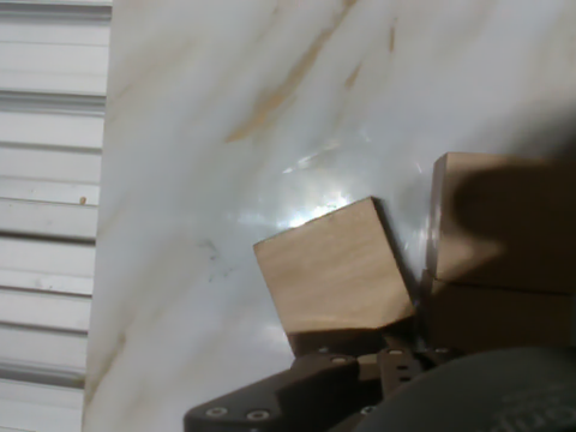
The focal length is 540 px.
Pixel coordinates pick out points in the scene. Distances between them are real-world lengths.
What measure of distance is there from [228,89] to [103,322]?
131mm

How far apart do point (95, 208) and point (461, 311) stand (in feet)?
0.60

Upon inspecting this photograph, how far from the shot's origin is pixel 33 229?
0.28m

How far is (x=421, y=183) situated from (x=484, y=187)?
52 mm

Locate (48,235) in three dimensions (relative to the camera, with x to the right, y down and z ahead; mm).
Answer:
(-121, 10, 281)

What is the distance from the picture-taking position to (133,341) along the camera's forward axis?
272mm

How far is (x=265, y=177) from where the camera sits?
0.26 m

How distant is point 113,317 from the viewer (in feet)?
0.90

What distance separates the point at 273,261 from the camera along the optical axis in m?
0.21

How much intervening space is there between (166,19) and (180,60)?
0.070 feet

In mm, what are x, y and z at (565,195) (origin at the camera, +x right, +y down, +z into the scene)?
(100, -8, 192)

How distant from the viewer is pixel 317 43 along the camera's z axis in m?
0.26

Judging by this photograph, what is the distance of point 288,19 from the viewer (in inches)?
10.15

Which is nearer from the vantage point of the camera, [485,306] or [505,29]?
[485,306]

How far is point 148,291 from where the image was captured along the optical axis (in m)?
0.27

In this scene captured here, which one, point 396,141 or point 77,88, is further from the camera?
point 77,88

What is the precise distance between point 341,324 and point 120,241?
0.13 metres

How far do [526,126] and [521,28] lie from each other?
4.4 centimetres

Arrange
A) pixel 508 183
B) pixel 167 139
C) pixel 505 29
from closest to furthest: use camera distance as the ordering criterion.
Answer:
1. pixel 508 183
2. pixel 505 29
3. pixel 167 139

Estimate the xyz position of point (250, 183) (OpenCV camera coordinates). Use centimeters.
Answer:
(-1.8, -1.6, 26.1)

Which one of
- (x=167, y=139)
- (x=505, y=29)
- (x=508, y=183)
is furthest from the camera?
(x=167, y=139)

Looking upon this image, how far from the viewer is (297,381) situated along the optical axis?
123 millimetres
